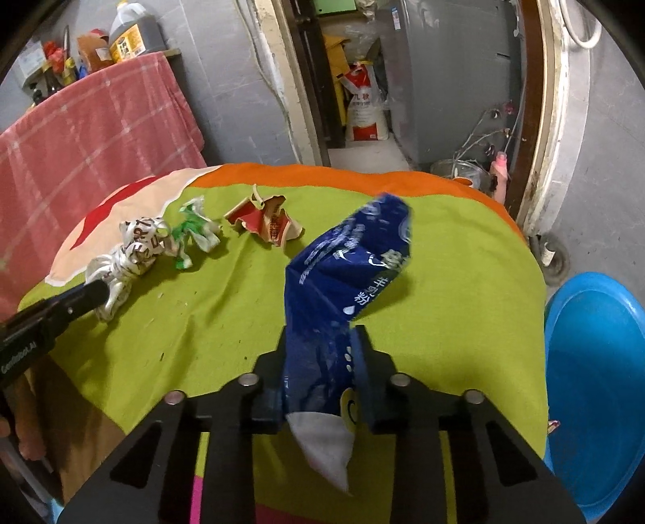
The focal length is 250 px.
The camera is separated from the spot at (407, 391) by 2.7 in.
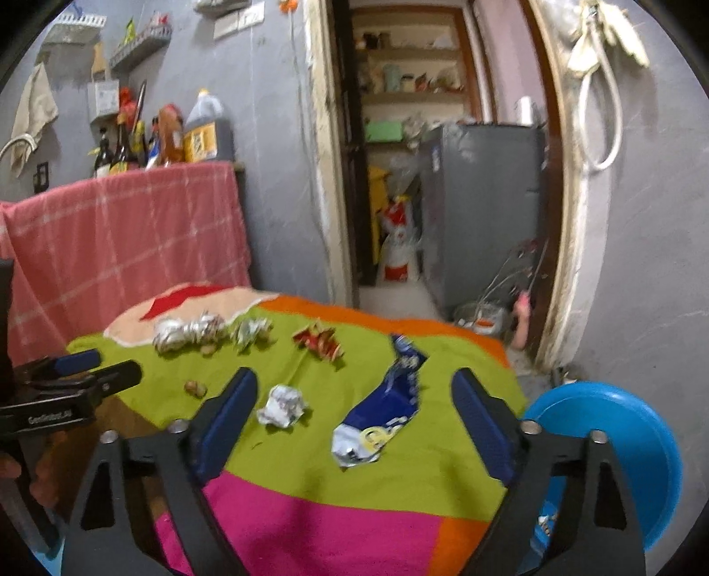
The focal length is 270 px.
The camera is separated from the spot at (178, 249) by 16.8 in.
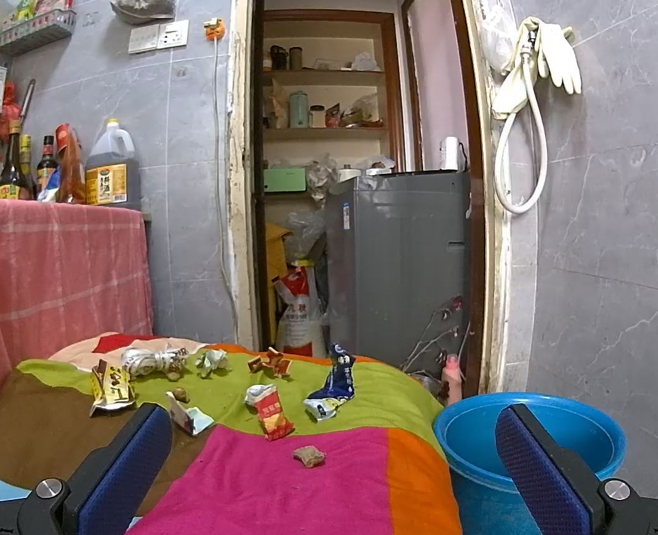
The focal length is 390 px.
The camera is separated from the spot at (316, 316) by 74.7 in.
